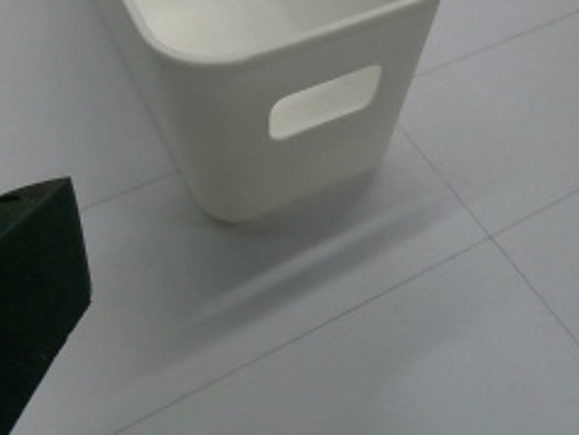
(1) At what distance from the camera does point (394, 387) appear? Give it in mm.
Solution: 187
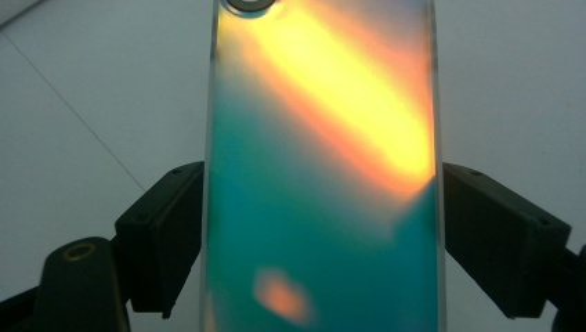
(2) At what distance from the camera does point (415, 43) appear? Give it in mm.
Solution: 87
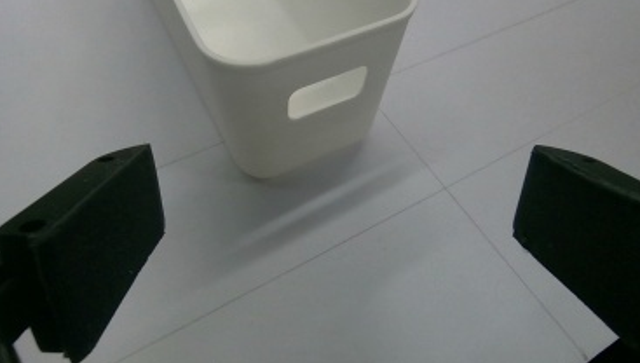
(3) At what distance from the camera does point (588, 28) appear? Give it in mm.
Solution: 310
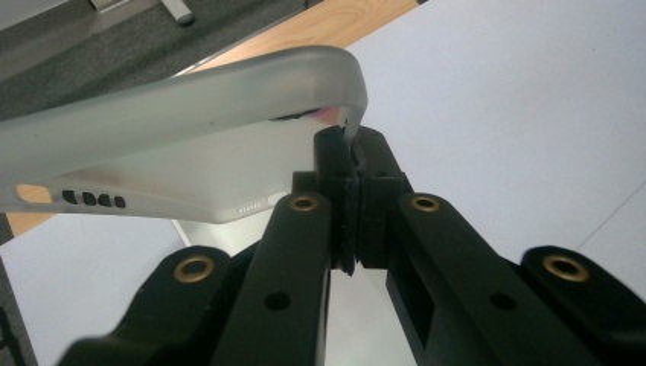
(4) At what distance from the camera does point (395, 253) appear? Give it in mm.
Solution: 84
